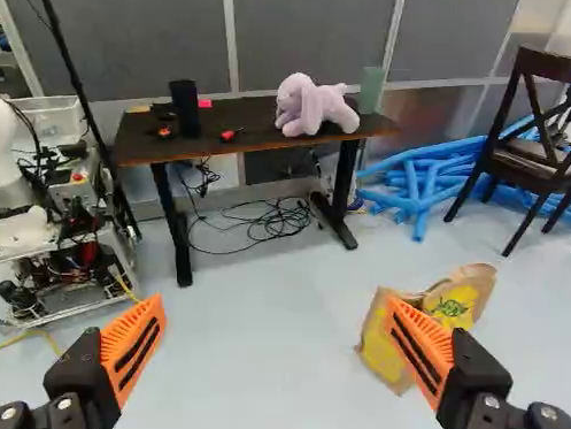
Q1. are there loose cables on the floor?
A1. Yes, a tangle of black cables is lying on the floor.

Q2. In this picture, how far from the camera is the surface at <115, 197> in centimetres? Roughly is fine.
A2. 117 centimetres

Q3. Which is nearer to the camera, would you say: the surface at <293, 36> or the yellow-and-brown bag at <464, 303>?
A3. The yellow-and-brown bag at <464, 303>

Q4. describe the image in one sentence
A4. Orange gripper fingers frame a workspace with a dark desk holding a pale purple plush animal, a crumpled brown and yellow bag on the floor, blue tubes, a wooden chair and some wired equipment on the left.

Q5. So how far away from us is the lilac plush animal at <317, 106> in this picture in centimetres? Roughly is fine.
A5. 99 centimetres

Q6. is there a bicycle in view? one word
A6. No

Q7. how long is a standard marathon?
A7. About 42.2 km

Q8. how about the dark wooden table at <145, 144>, is it farther than 46 centimetres from the camera
Answer yes or no.
A8. Yes

